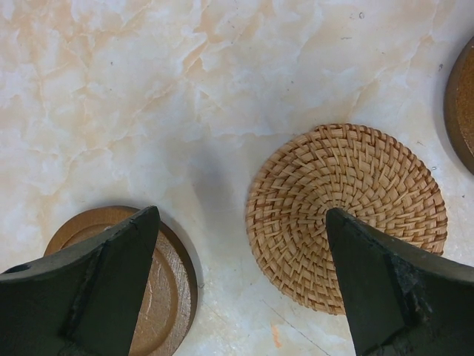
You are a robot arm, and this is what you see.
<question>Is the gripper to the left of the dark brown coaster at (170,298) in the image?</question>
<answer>nope</answer>
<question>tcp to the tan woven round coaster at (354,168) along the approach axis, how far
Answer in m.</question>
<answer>Approximately 0.025 m.</answer>
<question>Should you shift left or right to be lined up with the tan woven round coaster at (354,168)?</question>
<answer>I'm going with right.</answer>
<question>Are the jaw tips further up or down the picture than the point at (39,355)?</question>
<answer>In the picture, the jaw tips appear further up.</answer>
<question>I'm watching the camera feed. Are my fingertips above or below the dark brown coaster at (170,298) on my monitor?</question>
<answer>The fingertips appear above the dark brown coaster at (170,298) in the picture.</answer>
